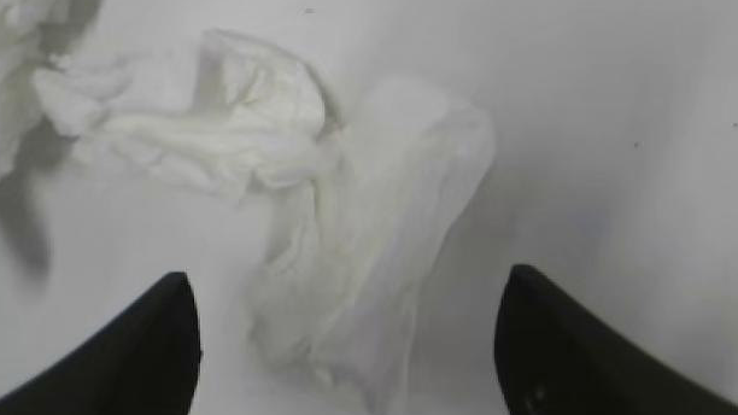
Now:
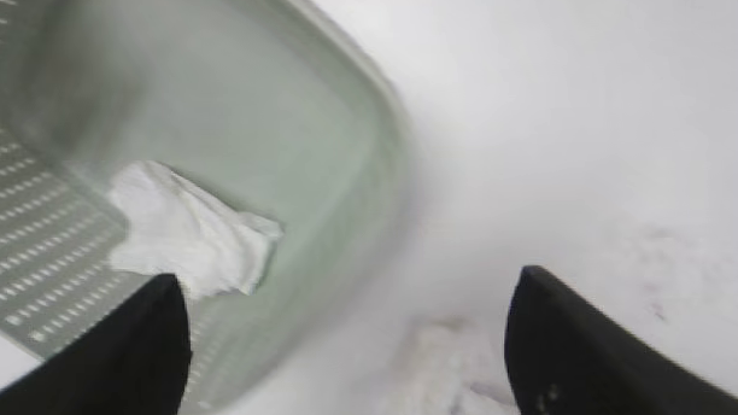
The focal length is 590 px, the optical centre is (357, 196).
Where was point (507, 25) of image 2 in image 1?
out of view
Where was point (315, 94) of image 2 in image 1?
out of view
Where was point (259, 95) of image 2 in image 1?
out of view
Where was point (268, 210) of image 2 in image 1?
out of view
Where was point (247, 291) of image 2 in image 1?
out of view
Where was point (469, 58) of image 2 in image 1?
out of view
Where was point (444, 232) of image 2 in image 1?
out of view
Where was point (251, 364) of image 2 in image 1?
out of view
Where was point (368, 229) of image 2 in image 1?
out of view
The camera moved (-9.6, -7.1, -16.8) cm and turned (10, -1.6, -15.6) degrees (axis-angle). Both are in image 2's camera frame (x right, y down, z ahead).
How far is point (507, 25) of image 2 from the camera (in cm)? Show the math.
Match in image 1: out of view, so can't triangulate
Estimated depth ≈ 27.0 cm
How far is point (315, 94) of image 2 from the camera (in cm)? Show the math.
Match in image 1: out of view, so can't triangulate
Estimated depth ≈ 28.3 cm
